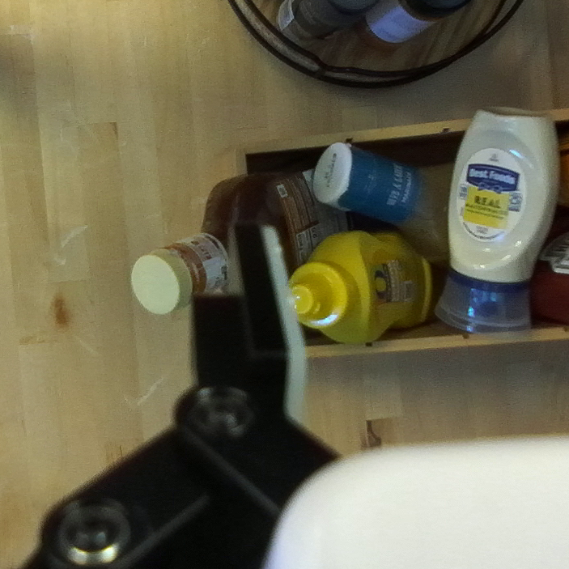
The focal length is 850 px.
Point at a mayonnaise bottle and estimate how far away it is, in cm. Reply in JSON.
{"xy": [506, 160], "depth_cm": 50.8}
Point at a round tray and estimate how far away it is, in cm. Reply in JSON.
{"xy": [339, 61], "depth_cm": 61.5}
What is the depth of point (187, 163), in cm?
62.8
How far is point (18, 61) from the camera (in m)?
0.62
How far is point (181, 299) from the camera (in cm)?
46.0
